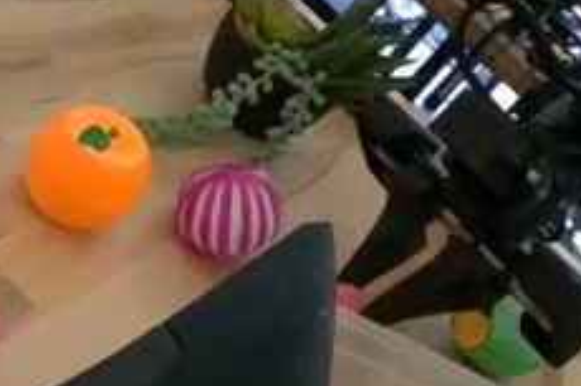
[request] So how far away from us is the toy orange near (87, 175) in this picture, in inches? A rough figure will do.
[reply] 14 inches
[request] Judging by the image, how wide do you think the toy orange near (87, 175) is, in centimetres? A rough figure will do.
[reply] 5 centimetres
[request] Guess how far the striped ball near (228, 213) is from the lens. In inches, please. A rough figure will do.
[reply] 16 inches
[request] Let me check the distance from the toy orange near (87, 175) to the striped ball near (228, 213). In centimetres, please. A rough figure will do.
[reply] 8 centimetres
